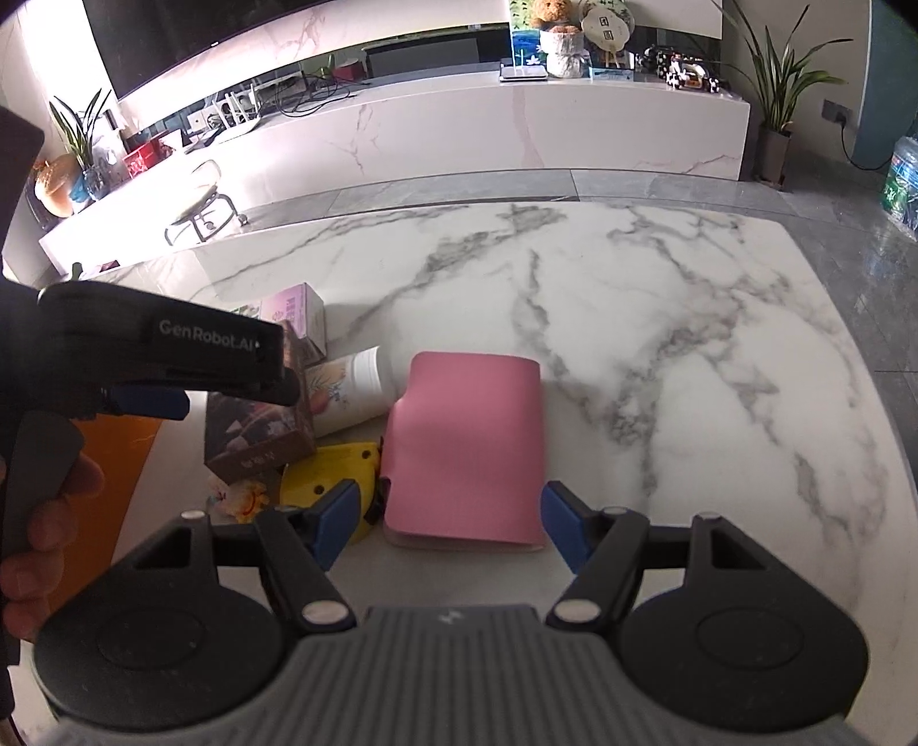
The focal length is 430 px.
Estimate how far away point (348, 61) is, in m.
1.203
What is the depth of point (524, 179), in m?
1.208
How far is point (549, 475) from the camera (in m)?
0.205
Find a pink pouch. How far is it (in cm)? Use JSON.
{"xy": [463, 451], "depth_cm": 19.6}
